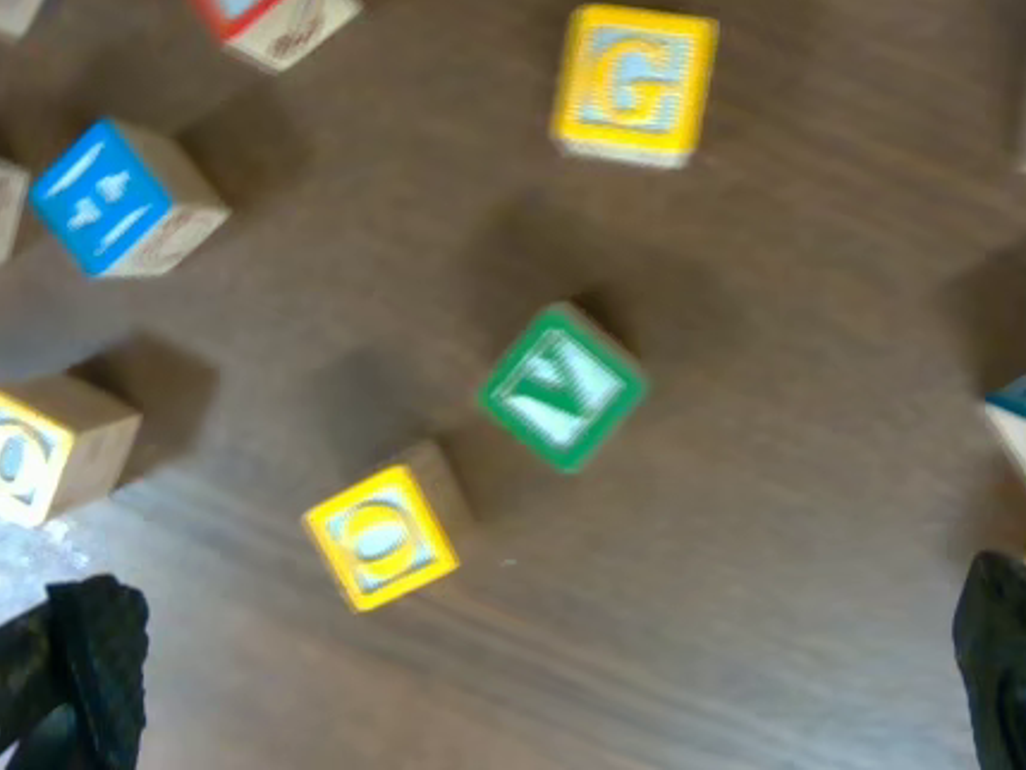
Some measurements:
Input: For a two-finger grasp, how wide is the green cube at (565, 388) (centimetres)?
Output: 3 cm
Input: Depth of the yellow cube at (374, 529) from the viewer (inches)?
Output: 8 in
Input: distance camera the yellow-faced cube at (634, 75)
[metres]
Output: 0.18 m
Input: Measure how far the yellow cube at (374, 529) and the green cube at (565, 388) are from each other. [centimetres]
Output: 6 cm
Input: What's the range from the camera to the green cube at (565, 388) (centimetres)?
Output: 19 cm
